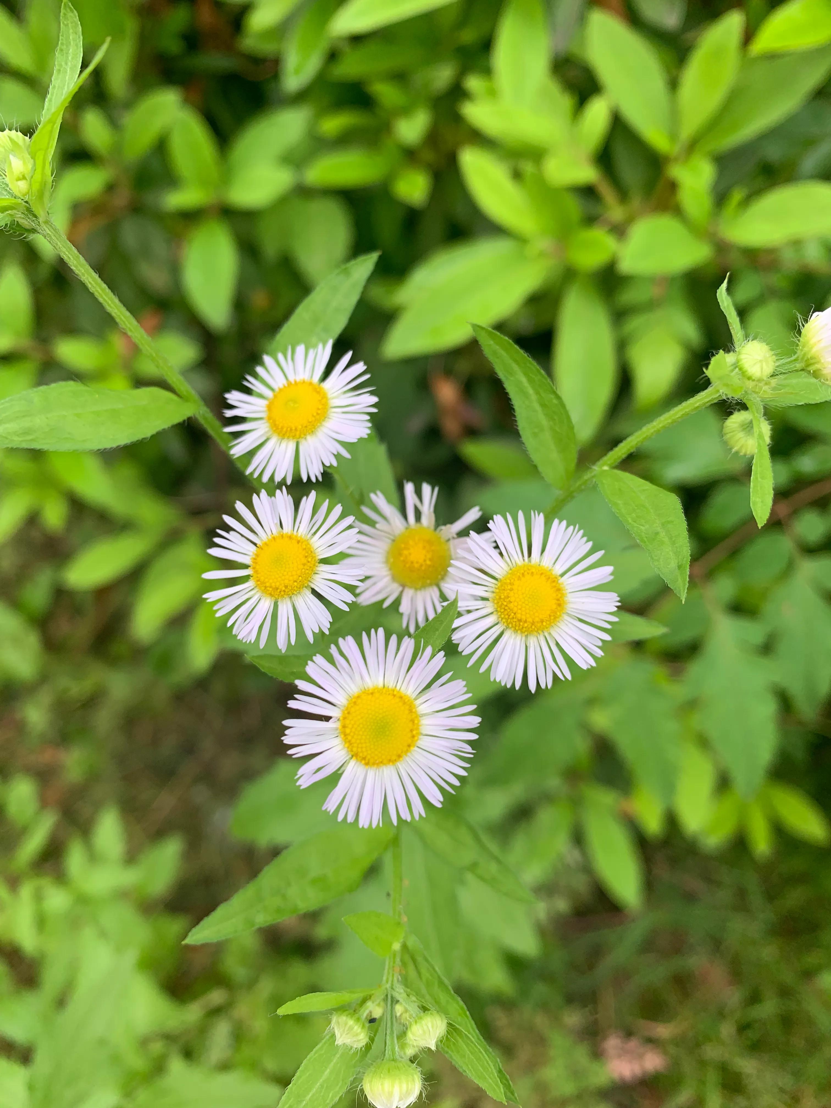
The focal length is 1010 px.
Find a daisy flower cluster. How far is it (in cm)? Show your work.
Location: (388, 565)
Edges: (248, 379), (471, 755)
Span in pixels = √((471 - 248)² + (755 - 379)²) = 437 px
Actual span ≈ 4.4 cm
Depth = focal length × actual span / span in pixels = 1010 × 4.4 / 437 = 10.2 cm
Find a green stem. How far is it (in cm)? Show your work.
Location: (132, 327)
Edges: (35, 216), (243, 467)
Span in pixels = √((243 - 35)² + (467 - 216)²) = 326 px
Actual span ≈ 3.2 cm
Depth = focal length × actual span / span in pixels = 1010 × 3.2 / 326 = 9.9 cm
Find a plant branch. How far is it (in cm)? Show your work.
Location: (636, 442)
Edges: (545, 513), (716, 387)
Span in pixels = √((716 - 545)² + (513 - 387)²) = 212 px
Actual span ≈ 2.1 cm
Depth = focal length × actual span / span in pixels = 1010 × 2.1 / 212 = 10.0 cm
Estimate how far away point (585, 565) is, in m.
0.101
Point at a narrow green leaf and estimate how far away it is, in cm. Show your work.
Location: (298, 881)
Edges: (185, 941), (393, 828)
Span in pixels = √((393 - 185)² + (941 - 828)²) = 237 px
Actual span ≈ 2.5 cm
Depth = focal length × actual span / span in pixels = 1010 × 2.5 / 237 = 10.7 cm
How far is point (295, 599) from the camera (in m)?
0.100
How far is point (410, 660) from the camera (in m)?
0.099
